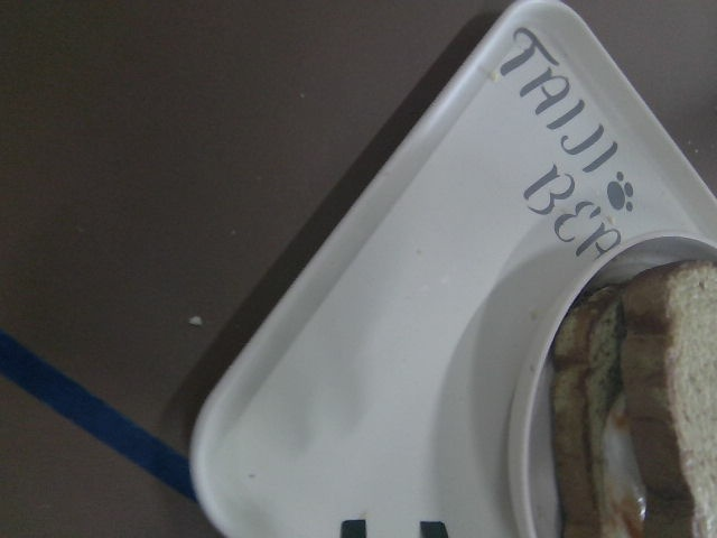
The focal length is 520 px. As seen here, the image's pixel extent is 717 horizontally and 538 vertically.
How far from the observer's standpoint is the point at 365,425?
0.644 ft

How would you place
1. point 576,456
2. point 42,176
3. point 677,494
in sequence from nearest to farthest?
1. point 42,176
2. point 677,494
3. point 576,456

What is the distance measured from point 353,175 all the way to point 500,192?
0.070 m

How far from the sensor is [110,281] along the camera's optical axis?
0.540 feet

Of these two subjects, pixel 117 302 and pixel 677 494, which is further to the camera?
pixel 677 494

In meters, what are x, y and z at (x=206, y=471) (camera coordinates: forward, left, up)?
(0.162, 0.048, -0.062)

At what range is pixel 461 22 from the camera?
0.228 meters

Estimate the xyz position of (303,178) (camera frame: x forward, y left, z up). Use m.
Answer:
(0.193, 0.021, 0.035)

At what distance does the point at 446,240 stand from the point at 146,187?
116mm

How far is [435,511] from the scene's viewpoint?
0.207 m

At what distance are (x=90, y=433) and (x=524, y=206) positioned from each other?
0.629ft

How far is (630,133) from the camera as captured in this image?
26.9 cm

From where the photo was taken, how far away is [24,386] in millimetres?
153

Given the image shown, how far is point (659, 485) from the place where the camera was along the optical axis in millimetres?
202

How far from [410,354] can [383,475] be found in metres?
0.047

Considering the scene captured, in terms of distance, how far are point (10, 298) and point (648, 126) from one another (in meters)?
0.292

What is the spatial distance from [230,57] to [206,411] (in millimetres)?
122

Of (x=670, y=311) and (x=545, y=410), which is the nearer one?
(x=670, y=311)

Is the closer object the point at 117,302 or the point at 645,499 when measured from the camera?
the point at 117,302

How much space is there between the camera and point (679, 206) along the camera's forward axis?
0.930 feet

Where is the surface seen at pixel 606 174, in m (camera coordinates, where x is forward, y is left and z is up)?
(0.260, -0.123, 0.049)

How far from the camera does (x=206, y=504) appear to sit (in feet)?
0.525

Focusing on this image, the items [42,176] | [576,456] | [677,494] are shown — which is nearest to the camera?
[42,176]
